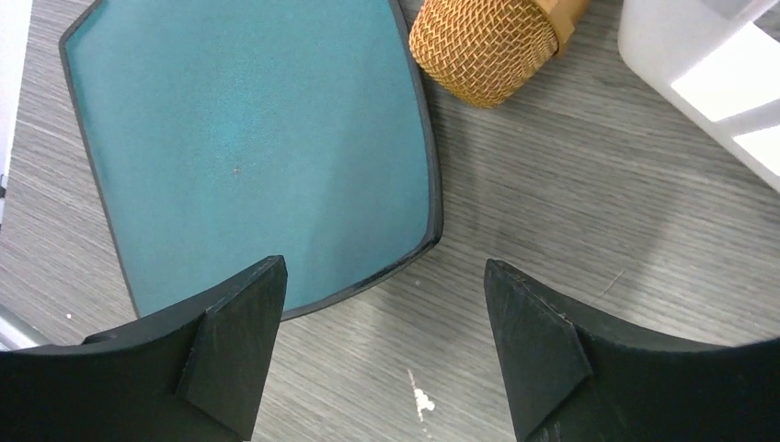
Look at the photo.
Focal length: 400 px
Operator: Please report the distance between the fingertips and the dark teal plate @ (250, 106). Use inches.
Robot: 4.2
